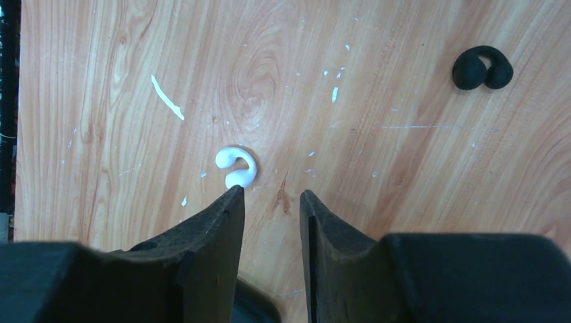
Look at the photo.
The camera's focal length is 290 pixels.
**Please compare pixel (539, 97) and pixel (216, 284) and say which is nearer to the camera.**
Pixel (216, 284).

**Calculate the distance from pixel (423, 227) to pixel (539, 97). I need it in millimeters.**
Approximately 93 mm.

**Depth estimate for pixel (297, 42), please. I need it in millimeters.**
Approximately 165 mm.

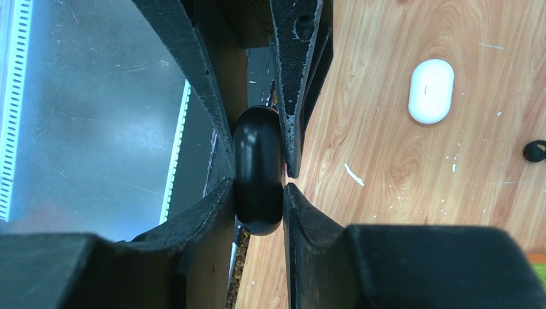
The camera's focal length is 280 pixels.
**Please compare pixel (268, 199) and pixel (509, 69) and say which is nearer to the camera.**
Pixel (268, 199).

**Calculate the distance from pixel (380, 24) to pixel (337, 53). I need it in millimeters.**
Approximately 57 mm.

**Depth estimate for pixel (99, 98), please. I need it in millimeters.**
Approximately 444 mm.

